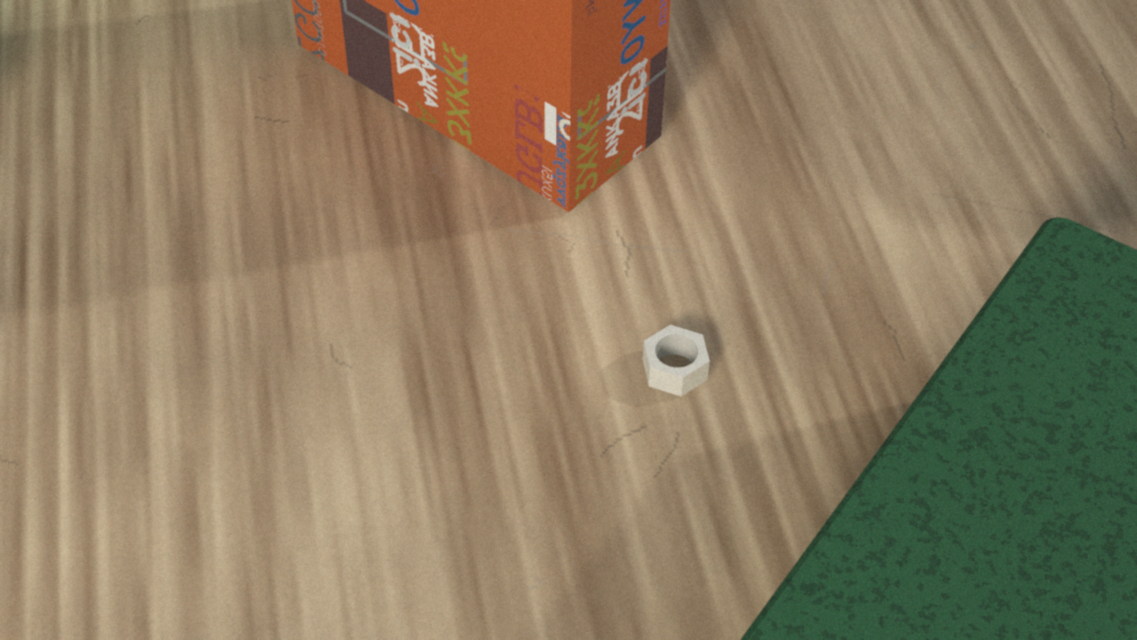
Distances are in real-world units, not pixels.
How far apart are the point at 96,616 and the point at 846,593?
110 mm

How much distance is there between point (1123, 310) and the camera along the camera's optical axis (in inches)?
8.98

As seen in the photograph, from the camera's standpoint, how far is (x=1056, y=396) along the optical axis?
218mm

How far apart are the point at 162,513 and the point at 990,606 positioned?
12.4 centimetres

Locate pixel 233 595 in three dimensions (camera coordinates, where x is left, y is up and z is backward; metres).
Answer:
(0.049, -0.040, -0.242)

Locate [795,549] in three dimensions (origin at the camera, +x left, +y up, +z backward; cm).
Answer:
(-3.4, -3.4, -24.8)

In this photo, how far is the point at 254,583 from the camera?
9.58 inches

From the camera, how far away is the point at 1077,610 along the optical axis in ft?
0.647

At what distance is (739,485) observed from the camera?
25.6 cm

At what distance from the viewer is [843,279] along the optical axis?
0.931 feet

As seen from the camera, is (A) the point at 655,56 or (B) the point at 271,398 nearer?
(B) the point at 271,398

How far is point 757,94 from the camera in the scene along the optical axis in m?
0.314

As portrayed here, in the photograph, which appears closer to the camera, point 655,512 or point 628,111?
point 655,512

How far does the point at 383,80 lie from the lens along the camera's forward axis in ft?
1.011

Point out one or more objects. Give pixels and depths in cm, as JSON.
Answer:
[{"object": "nut", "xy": [679, 346], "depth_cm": 27.1}]

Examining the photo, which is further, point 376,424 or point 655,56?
point 655,56

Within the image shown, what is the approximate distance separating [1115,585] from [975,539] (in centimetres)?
1.7

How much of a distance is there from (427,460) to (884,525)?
8.1 centimetres
